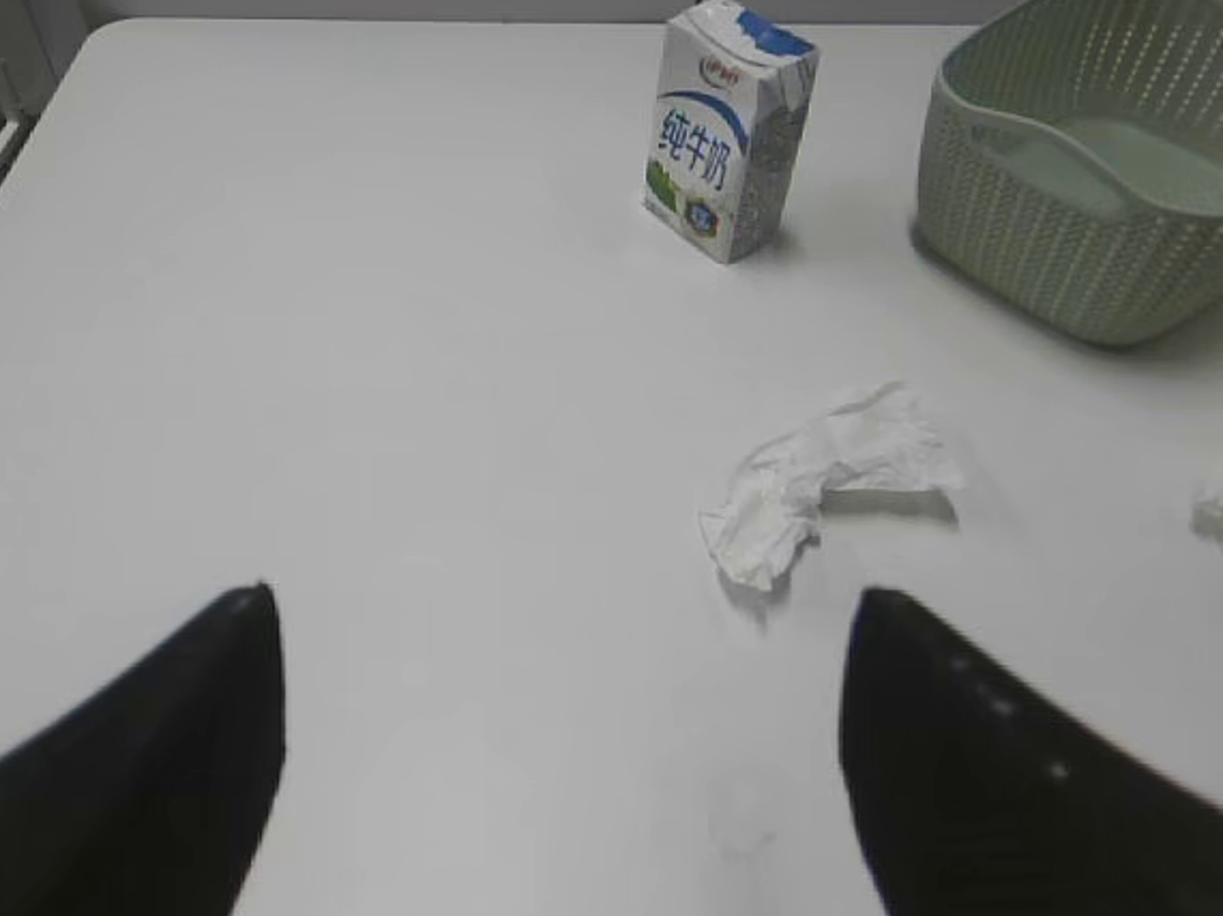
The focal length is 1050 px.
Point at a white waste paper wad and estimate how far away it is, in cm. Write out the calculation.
Position in the image: (872, 440)
Edges: (709, 547), (931, 425)
Size in pixels = √((931 − 709)² + (547 − 425)²) = 253 px
Physical size ≈ 10.8 cm
Depth = focal length × physical size ÷ size in pixels = 1050 × 10.8 ÷ 253 = 44.8 cm
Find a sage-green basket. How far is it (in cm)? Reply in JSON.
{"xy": [1073, 215], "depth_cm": 44.8}
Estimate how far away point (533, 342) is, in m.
0.497
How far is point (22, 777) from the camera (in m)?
0.080
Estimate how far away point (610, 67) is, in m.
0.661
